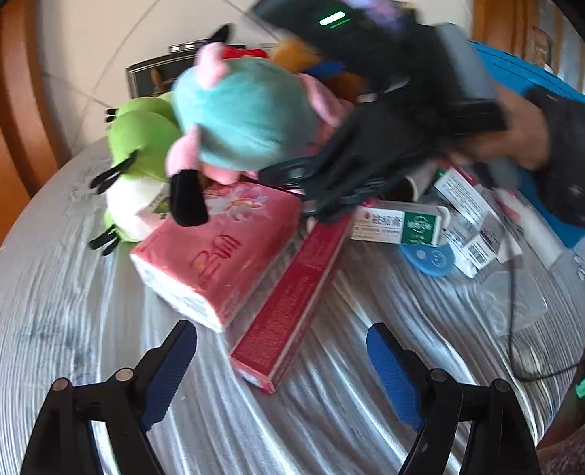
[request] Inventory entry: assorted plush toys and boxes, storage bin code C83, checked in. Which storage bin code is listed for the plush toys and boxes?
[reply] The storage bin code listed is C83.
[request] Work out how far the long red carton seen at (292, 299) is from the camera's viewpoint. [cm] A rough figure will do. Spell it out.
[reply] Fifteen centimetres.
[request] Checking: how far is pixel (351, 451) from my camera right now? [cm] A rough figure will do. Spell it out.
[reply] Eleven centimetres.
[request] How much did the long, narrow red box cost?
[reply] Can't tell from the photo.
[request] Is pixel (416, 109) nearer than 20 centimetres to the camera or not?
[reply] Yes.
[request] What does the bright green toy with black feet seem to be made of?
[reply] Soft plush fabric.
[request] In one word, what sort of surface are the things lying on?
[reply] Fabric
